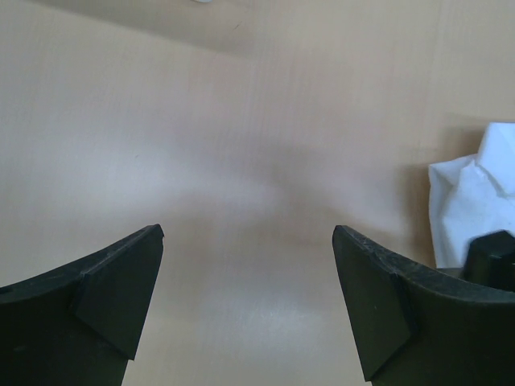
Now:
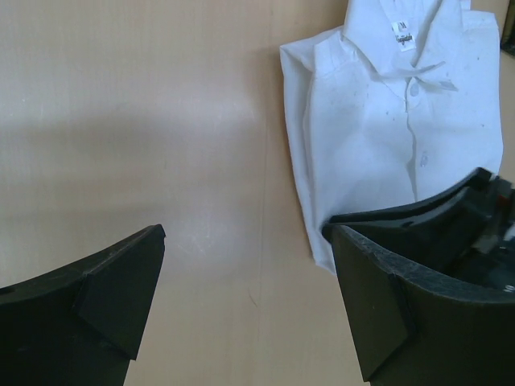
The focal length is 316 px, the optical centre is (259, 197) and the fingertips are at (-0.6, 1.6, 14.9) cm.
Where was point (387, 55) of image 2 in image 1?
[512, 179]
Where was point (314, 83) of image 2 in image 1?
[453, 193]
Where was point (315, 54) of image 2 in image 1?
[455, 173]
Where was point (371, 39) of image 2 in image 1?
[500, 167]
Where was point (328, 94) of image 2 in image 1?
[463, 202]
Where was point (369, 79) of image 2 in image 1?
[495, 195]
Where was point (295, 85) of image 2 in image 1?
[439, 193]
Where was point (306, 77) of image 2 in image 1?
[447, 188]
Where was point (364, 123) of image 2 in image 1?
[489, 229]
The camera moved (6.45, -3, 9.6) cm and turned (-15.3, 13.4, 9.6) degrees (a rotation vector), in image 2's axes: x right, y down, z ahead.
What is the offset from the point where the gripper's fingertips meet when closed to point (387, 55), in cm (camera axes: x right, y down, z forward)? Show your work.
Match in image 1: (512, 179)
Lens distortion: too large to triangulate
Depth ≈ 25.3 cm
Right of the camera ≈ 10.4 cm
Down from the camera ≈ -11.6 cm
From the fingertips = (right, down, depth) − fingertips = (10.4, -11.6, 25.3) − (-0.6, 1.6, 14.9) = (11.0, -13.2, 10.4) cm
Would closing now pinch that exact spot? no
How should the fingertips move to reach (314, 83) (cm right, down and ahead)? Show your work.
Match in image 1: (453, 193)
Lens distortion: small
Without the rotation = (453, 193) rotated by (15.3, -13.4, -9.6) degrees = (359, 86)
Parallax in x = 359 − 314 = 45 px
Pixels from centre = 359 − 259 = 100 px
Depth = (focal length × move right − pixels from centre × move ahead) ÷ parallax = (316 × 6.45 − 100 × 9.6) ÷ 45 = (2038.2 − 960) ÷ 45 = 1078.2 ÷ 45 = 24.0 cm
Right of the camera = (x − centre x) × depth ÷ focal length = (314 − 259) × 24.0 ÷ 316 = 4.2 cm
Down from the camera = (y − centre y) × depth ÷ focal length = (83 − 197) × 24.0 ÷ 316 = -8.7 cm
From the fingertips = (right, down, depth) − fingertips = (4.2, -8.7, 24.0) − (-0.6, 1.6, 14.9) = (4.8, -10.3, 9.1) cm
Would closing now pinch that exact spot? no
